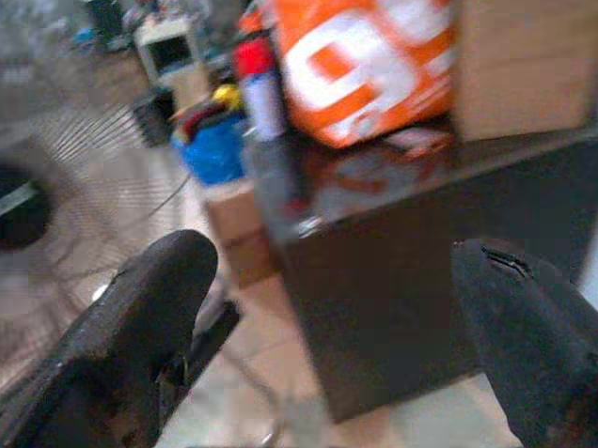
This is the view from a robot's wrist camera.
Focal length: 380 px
Looking through the camera, the surface at 340,84 is about 57.6 cm away.
Looking through the camera, the surface at 387,400 is about 78.6 cm away.
Looking through the camera, the surface at 435,63 is about 58.3 cm away.
Looking through the camera, the surface at 345,112 is about 59.4 cm away.
Looking through the camera, the surface at 194,244 is about 9.5 cm away.
